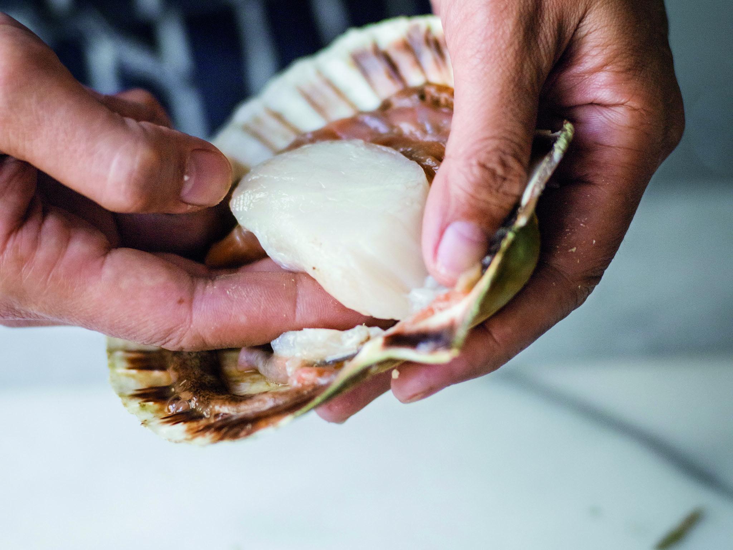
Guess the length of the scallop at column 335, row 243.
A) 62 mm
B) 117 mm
B
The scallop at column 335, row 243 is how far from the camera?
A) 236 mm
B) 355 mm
A
